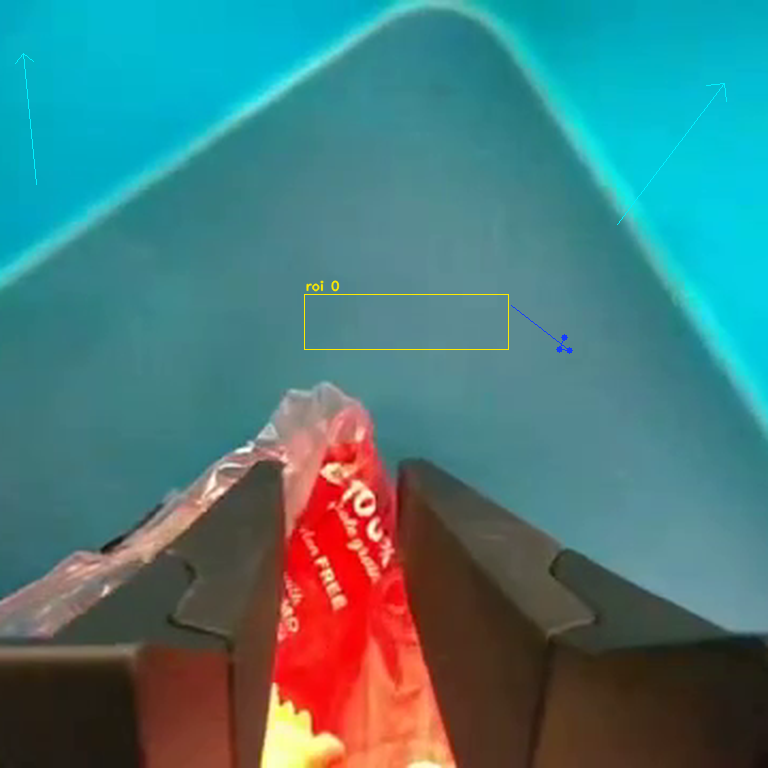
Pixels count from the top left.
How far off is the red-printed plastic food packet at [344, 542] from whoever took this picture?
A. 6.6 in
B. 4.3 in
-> B.
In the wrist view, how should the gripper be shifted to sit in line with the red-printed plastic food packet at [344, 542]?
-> 0.1 in left, then 0.3 in down
